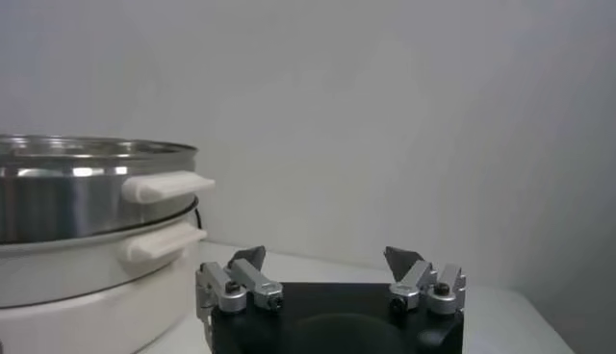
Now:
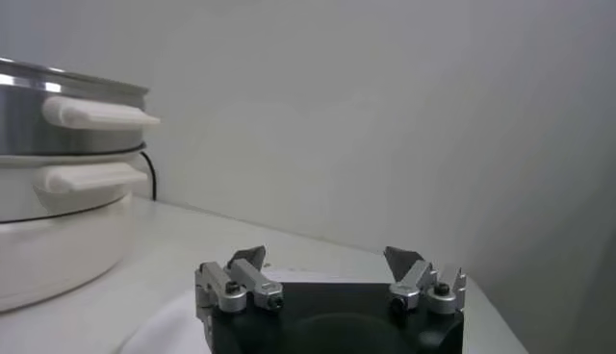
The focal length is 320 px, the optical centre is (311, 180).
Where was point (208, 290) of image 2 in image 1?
on the gripper
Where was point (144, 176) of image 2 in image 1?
[205, 233]
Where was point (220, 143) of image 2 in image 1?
[258, 181]
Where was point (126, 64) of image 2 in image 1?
[165, 116]
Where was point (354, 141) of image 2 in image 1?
[387, 169]
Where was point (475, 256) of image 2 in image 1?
[523, 272]
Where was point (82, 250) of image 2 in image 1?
[156, 307]
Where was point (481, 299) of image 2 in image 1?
[536, 319]
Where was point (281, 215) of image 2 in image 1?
[322, 245]
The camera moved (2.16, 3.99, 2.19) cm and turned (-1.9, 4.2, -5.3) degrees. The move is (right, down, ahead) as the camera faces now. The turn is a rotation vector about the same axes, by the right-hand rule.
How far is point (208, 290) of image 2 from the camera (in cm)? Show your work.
Same point in image 1: it moves with the camera, so can't triangulate
Depth ≈ 16.5 cm
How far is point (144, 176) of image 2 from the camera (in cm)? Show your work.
Same point in image 1: (205, 233)
Lens distortion: small
Corrected for the turn = (205, 233) rotated by (1.9, -4.2, 5.3) degrees = (175, 212)
Parallax in y = 212 - 176 = 36 px
Pixels from centre = 212 - 180 = 32 px
Depth = (focal length * move down - pixels from centre * move ahead) / parallax = (320 * 3.99 - 32 * 2.19) / 36 = (1276.8 - 70.08) / 36 = 1206.72 / 36 = 33.5 cm
